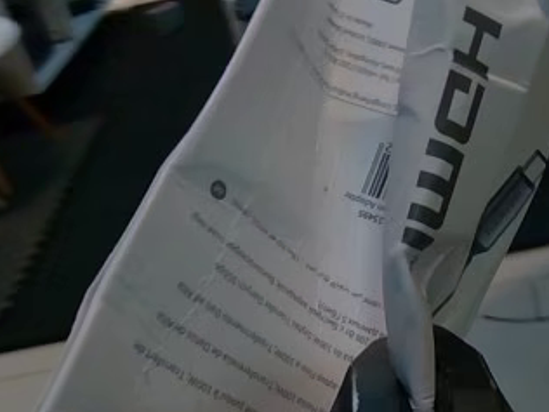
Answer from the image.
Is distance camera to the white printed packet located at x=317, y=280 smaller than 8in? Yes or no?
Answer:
Yes.
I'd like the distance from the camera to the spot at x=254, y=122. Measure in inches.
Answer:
5.2
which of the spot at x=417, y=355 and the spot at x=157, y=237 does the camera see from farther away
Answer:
spot at x=157, y=237
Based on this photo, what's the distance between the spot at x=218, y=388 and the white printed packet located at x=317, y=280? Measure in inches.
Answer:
1.0
